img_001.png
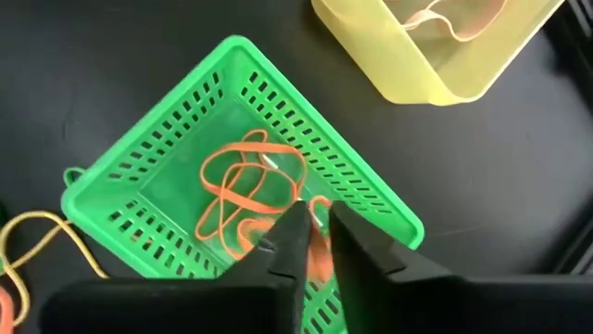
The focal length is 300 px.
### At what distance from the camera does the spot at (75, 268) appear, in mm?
176 millimeters

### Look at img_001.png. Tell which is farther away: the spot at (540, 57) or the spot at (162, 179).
The spot at (540, 57)

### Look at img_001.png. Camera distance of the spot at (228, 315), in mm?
35 millimeters

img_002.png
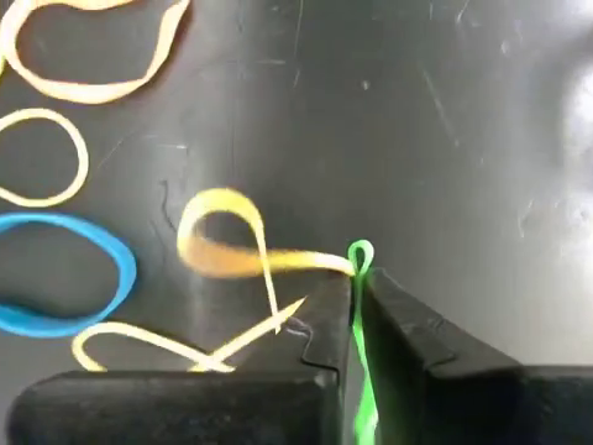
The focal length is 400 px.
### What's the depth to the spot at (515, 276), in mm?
172 millimeters

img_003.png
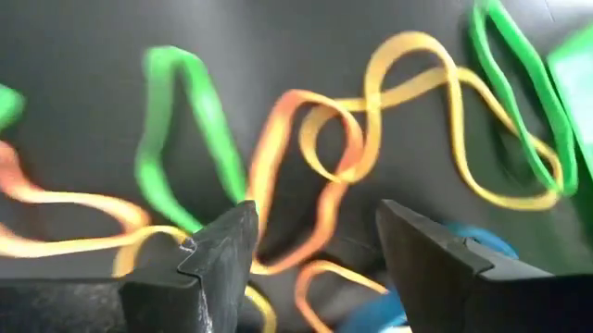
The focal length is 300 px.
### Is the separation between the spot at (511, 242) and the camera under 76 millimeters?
No

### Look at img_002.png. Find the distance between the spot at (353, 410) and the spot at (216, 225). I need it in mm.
92 millimeters

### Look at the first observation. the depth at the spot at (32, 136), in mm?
170 millimeters

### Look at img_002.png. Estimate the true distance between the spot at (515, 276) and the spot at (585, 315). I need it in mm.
41 millimeters

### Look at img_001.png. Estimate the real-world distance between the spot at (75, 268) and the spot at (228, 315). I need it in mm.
192 millimeters

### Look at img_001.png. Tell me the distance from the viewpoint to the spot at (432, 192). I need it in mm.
243 millimeters

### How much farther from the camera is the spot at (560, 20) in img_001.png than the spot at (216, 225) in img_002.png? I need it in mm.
117 millimeters

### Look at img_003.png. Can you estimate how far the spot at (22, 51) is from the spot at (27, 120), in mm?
28 millimeters

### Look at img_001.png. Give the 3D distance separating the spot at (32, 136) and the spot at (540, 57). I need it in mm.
397 millimeters

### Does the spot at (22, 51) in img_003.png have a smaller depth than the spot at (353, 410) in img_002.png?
Yes

